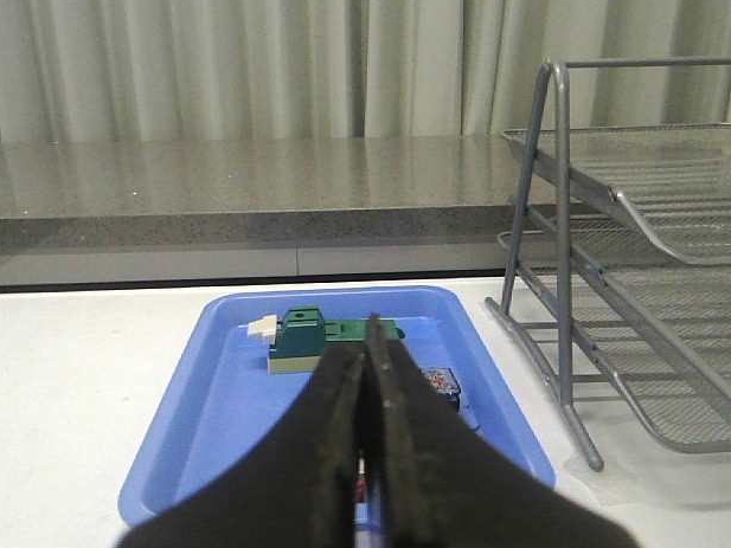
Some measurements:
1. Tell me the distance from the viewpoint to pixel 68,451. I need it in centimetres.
Roughly 43.8 cm from the viewpoint.
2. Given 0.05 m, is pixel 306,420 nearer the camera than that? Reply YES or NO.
NO.
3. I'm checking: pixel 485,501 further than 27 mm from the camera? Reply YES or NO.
YES.
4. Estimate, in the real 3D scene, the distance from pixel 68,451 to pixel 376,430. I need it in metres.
approx 0.423 m
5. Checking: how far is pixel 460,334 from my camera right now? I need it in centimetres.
I'd say 54.4 cm.
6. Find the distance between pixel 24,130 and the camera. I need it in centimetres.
Somewhere near 118.5 cm.
